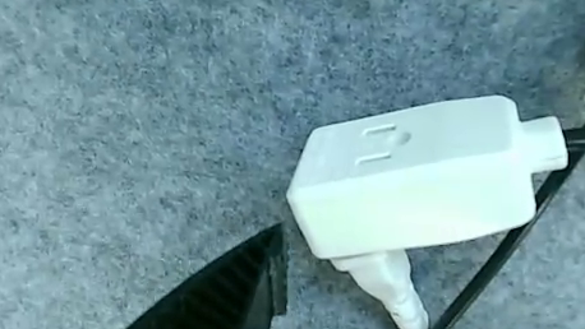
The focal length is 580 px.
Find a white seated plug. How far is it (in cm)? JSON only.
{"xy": [432, 175], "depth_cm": 11.5}
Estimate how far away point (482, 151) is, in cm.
11.3
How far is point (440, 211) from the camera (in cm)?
11.7
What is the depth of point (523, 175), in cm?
11.3
